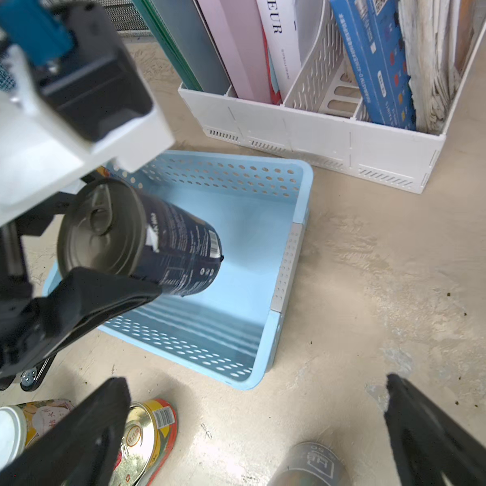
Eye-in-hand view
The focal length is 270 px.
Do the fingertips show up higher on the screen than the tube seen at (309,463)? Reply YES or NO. YES
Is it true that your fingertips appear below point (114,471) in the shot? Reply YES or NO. NO
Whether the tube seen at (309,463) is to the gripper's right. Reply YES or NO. YES
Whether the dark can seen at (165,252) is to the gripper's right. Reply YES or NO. NO
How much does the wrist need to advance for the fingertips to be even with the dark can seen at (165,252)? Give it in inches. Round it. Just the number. 4
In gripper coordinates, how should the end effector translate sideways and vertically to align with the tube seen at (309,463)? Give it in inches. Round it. 2 right and 6 down
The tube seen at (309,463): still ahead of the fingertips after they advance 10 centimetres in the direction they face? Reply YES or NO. NO
